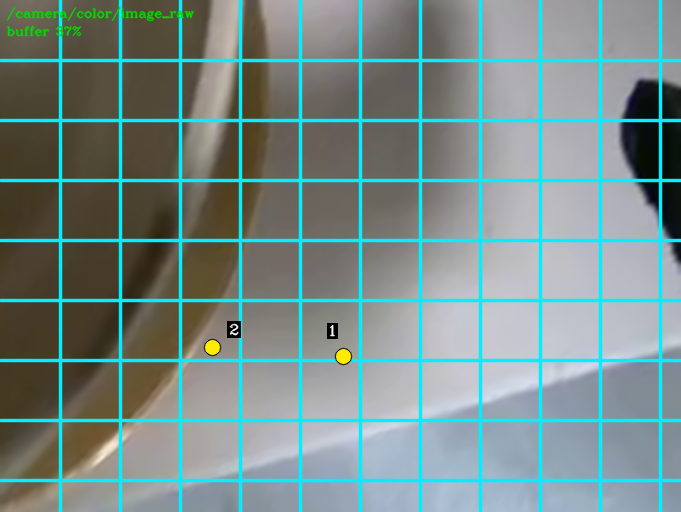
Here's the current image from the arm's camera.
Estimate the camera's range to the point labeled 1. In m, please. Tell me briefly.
From where the picture was taken, the point labeled 1 is about 0.175 m away.
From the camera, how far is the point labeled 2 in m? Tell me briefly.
From the viewpoint of this photo, the point labeled 2 is 0.177 m away.
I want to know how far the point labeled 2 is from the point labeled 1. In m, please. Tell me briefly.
The point labeled 2 and the point labeled 1 are 0.022 m apart.
